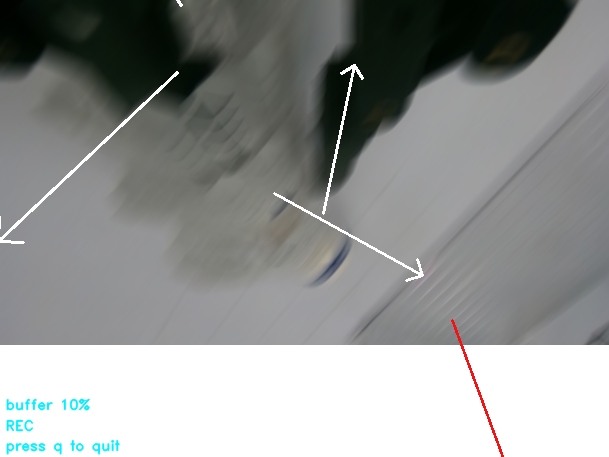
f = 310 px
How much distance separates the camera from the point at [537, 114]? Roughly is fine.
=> about 15 centimeters
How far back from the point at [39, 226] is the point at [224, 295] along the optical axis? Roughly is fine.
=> about 4 centimeters
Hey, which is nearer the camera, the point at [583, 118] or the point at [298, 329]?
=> the point at [583, 118]
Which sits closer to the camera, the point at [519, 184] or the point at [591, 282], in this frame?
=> the point at [519, 184]
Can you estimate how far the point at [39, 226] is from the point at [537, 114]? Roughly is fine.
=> about 23 centimeters
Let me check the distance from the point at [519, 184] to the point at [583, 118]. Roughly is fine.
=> about 4 centimeters
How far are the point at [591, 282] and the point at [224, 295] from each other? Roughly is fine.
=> about 27 centimeters
